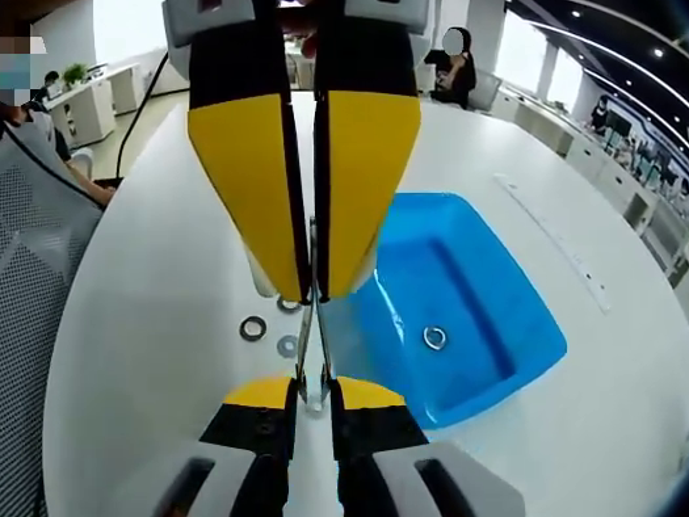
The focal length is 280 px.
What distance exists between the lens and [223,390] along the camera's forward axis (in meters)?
0.143

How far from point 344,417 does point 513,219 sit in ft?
1.177

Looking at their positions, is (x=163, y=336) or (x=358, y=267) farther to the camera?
(x=163, y=336)

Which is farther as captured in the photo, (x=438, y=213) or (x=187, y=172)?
(x=187, y=172)

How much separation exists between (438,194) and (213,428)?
0.230m

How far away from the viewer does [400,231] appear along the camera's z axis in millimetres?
242

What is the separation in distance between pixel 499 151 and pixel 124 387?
0.717 metres

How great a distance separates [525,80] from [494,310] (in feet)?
16.864

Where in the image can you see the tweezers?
(323, 341)

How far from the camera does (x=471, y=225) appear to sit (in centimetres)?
22.2

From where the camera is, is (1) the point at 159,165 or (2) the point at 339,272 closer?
(2) the point at 339,272

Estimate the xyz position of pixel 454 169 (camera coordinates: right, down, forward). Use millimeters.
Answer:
(176, -138, 399)

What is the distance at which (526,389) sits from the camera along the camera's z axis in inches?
6.50

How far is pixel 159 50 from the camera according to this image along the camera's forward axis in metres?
2.442

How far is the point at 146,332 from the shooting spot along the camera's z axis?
155 mm

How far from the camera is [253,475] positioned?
49mm

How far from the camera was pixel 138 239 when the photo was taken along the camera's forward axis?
21.3 centimetres

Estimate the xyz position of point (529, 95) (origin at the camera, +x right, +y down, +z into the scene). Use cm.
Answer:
(322.8, -270.5, 331.6)
